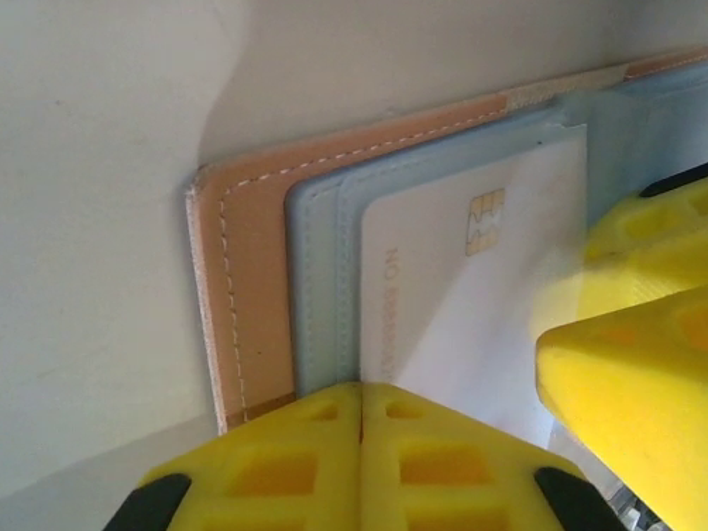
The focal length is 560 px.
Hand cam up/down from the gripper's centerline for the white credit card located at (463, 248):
Up
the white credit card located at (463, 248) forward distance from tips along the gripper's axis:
2 cm
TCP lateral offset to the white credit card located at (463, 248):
Right 2 cm
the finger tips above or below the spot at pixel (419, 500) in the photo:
Above
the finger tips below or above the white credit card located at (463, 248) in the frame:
Below
